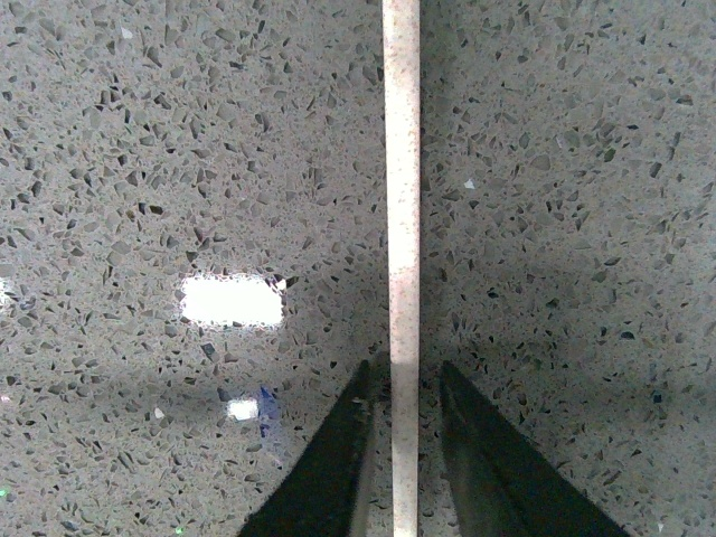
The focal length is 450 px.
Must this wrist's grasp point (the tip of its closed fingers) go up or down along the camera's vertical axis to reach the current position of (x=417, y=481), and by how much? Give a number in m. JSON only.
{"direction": "down", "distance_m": 0.017}

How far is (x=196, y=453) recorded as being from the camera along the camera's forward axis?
0.108m

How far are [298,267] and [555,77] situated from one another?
0.215 ft

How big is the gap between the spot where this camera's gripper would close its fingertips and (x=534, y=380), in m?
0.032

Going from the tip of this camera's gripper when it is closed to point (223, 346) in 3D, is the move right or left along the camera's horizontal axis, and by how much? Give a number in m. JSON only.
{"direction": "left", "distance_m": 0.039}

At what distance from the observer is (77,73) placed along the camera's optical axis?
9.2 centimetres

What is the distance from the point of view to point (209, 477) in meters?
0.109

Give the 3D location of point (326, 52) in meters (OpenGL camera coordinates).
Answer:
(-0.006, 0.044, -0.089)

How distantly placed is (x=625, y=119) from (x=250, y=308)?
0.088 metres

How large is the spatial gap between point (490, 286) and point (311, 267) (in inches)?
1.55

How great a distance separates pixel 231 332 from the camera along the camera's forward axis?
0.332 feet

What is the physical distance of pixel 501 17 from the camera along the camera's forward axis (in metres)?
0.086

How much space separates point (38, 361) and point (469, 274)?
0.336ft

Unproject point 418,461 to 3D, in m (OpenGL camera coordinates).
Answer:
(0.011, -0.035, -0.083)

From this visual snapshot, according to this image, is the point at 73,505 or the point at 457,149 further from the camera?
the point at 73,505

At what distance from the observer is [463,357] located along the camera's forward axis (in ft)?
0.330

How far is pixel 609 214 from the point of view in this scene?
0.093m

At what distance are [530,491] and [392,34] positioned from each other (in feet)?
0.271

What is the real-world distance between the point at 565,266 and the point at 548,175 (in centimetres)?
2.0

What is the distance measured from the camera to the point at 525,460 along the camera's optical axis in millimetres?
68

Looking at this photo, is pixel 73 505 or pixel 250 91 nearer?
pixel 250 91

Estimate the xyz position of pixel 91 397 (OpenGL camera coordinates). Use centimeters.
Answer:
(-6.4, -3.0, -10.6)

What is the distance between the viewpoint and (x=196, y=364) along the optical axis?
103 millimetres

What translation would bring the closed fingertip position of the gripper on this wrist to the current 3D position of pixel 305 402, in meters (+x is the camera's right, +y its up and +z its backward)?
(-0.020, -0.008, -0.004)
